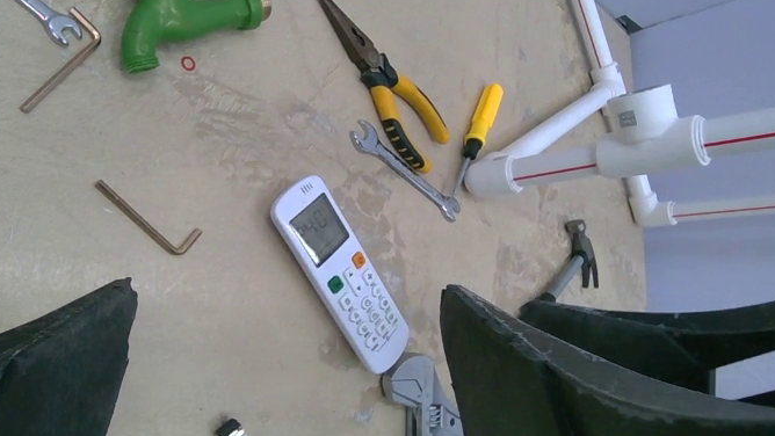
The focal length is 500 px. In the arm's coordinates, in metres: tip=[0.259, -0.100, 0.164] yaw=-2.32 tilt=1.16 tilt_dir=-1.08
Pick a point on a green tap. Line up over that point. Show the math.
Green tap: pixel (172, 17)
Going straight down, the gripper lands at: (127, 301)
Offset right in the picture ≈ 0.003 m
Offset up in the picture ≈ 0.156 m
Picture right, in the arm's axes = (cos(yaw), sin(yaw)) = (cos(-2.32), sin(-2.32)) = (-0.681, -0.732)
Picture up, in the arm's axes = (-sin(yaw), cos(yaw)) = (0.732, -0.681)
Move = offset right × picture right + offset up × picture up = 0.003 × (-0.681, -0.732) + 0.156 × (0.732, -0.681) = (0.112, -0.108) m
Goal = tip + move = (0.259, -0.100) + (0.112, -0.108) = (0.371, -0.208) m
Length of the move = √(0.112² + (-0.108)²) = 0.156 m
Lined up before the move (within 0.02 m)? 0.156 ≥ 0.02, so no
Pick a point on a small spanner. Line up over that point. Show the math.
Small spanner: pixel (367, 143)
Going straight down, the gripper lands at: (127, 301)
Offset right in the picture ≈ 0.171 m
Offset up in the picture ≈ 0.125 m
Picture right, in the arm's axes = (cos(yaw), sin(yaw)) = (cos(-2.32), sin(-2.32)) = (-0.681, -0.732)
Picture up, in the arm's axes = (-sin(yaw), cos(yaw)) = (0.732, -0.681)
Move = offset right × picture right + offset up × picture up = 0.171 × (-0.681, -0.732) + 0.125 × (0.732, -0.681) = (-0.025, -0.210) m
Goal = tip + move = (0.259, -0.100) + (-0.025, -0.210) = (0.234, -0.310) m
Length of the move = √((-0.025)² + (-0.210)²) = 0.211 m
Lined up before the move (within 0.02 m)? 0.211 ≥ 0.02, so no
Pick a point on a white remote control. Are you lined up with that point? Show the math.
White remote control: pixel (309, 220)
Going straight down, the gripper lands at: (127, 301)
Offset right in the picture ≈ 0.104 m
Offset up in the picture ≈ 0.053 m
Picture right, in the arm's axes = (cos(yaw), sin(yaw)) = (cos(-2.32), sin(-2.32)) = (-0.681, -0.732)
Picture up, in the arm's axes = (-sin(yaw), cos(yaw)) = (0.732, -0.681)
Move = offset right × picture right + offset up × picture up = 0.104 × (-0.681, -0.732) + 0.053 × (0.732, -0.681) = (-0.032, -0.112) m
Goal = tip + move = (0.259, -0.100) + (-0.032, -0.112) = (0.227, -0.212) m
Length of the move = √((-0.032)² + (-0.112)²) = 0.116 m
Lined up (within 0.02 m)? 0.116 ≥ 0.02, so no
